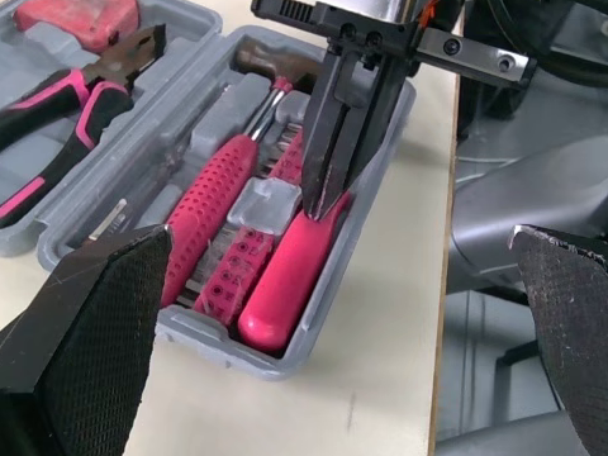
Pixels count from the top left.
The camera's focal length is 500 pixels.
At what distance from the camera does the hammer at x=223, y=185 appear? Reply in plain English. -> About 23.7 cm.
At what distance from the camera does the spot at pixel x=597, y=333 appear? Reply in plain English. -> About 7.5 cm.
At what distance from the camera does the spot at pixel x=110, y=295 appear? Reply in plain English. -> About 7.3 cm.
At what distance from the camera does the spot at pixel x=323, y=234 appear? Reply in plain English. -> About 22.5 cm.
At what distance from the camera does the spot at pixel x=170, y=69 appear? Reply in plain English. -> About 28.0 cm.
